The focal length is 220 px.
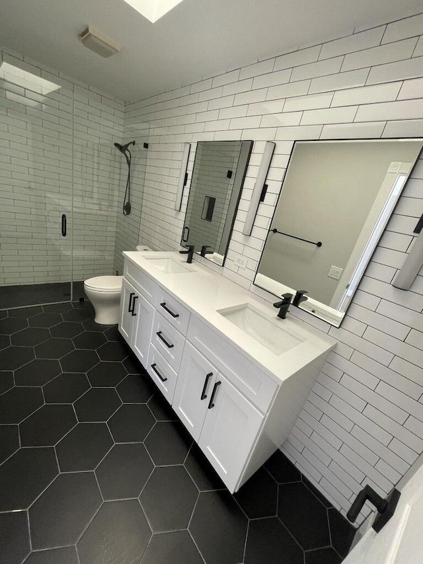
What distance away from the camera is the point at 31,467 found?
3.83 feet

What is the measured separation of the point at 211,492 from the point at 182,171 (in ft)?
7.70

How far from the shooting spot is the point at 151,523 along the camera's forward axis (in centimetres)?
108

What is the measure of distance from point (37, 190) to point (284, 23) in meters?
2.75

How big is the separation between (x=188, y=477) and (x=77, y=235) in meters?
2.83

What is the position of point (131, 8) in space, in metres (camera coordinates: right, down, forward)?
(-0.45, -1.55, 1.27)

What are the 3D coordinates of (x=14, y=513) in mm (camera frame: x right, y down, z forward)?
(-887, 1041, 1009)

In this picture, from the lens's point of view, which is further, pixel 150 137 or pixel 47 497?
pixel 150 137

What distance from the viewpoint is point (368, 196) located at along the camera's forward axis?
108cm

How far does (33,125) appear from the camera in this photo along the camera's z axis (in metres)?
2.32

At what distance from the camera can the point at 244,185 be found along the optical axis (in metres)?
1.61

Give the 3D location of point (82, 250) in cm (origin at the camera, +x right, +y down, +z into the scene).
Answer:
(-172, -42, 300)

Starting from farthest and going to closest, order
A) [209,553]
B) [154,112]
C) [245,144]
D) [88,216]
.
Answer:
[88,216] → [154,112] → [245,144] → [209,553]

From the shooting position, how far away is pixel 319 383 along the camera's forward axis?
50.8 inches

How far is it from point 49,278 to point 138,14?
9.07 ft

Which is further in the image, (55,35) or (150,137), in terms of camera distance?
(150,137)

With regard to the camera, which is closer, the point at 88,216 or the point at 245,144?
the point at 245,144

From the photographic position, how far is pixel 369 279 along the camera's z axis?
1.08 meters

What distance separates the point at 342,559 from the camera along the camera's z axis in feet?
3.65

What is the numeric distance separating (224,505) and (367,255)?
1489 millimetres

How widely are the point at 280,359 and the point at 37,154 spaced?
124 inches

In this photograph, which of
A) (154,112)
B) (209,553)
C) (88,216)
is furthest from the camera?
(88,216)

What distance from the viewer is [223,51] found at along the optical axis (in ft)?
4.82
